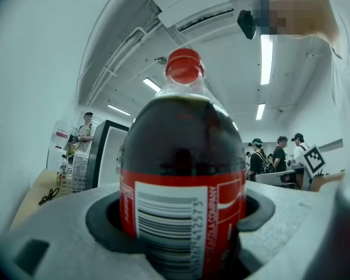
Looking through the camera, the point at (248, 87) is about 93.0 inches away.
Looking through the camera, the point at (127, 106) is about 200.2 inches away.
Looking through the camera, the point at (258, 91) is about 91.5 inches away.
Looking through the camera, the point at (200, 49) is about 65.5 inches away.
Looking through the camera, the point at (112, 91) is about 152.0 inches away.
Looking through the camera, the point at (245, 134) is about 177.9 inches away.
